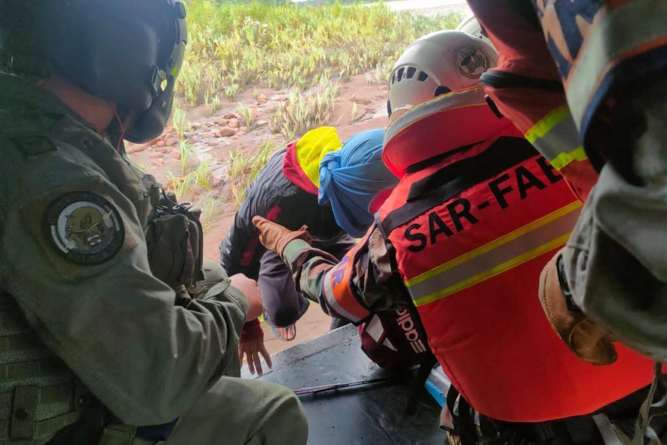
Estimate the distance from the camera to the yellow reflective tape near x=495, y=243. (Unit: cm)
112.3
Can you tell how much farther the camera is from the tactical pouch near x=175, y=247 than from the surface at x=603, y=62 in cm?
56.9
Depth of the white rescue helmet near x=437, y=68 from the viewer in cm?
141.2
